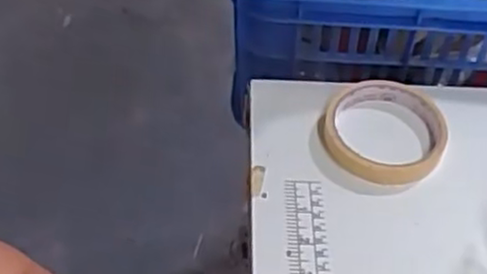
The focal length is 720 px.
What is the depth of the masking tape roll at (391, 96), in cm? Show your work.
Edges: (319, 133), (448, 133)
Actual span ≈ 9.6 cm
Span in pixels = 448 − 319 = 129 px
Distance = focal length × actual span ÷ span in pixels = 720 × 9.6 ÷ 129 = 53.6 cm
